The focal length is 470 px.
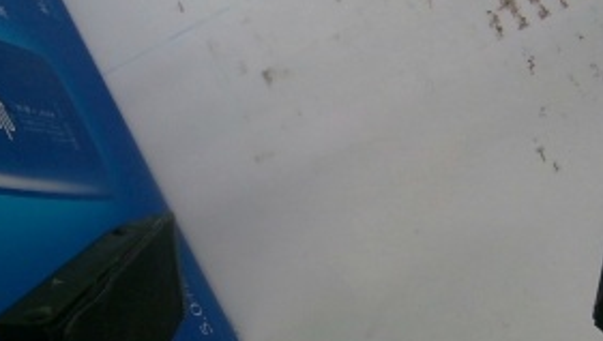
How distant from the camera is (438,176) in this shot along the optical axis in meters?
0.233

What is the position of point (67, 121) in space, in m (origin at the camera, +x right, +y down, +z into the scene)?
(-0.095, -0.020, 0.201)

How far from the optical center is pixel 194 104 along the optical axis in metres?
0.252

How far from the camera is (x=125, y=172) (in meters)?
0.227

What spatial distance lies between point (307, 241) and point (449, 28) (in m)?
0.130

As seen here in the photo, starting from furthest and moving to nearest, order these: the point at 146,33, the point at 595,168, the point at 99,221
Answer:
1. the point at 146,33
2. the point at 595,168
3. the point at 99,221

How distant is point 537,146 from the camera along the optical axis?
227 mm

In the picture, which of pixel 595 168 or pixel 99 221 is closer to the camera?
pixel 99 221

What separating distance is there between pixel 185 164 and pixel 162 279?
6.56 inches

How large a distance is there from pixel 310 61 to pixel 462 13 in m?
0.080

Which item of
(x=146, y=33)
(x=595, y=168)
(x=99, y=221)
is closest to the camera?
(x=99, y=221)

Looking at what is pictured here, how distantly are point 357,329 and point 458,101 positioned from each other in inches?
5.06

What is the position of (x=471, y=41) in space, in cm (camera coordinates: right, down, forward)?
(8.5, -6.5, 23.2)

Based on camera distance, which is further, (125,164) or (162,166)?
(162,166)

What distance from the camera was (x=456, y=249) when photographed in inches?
9.12

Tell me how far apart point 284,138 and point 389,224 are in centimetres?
7.0

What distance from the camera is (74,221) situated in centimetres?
17.1

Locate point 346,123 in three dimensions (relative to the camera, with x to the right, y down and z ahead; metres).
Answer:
(0.024, -0.024, 0.241)

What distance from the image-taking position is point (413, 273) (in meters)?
0.234

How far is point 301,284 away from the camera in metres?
0.243

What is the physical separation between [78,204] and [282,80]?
115mm

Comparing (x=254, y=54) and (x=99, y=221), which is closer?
(x=99, y=221)

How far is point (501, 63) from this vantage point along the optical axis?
23.0cm
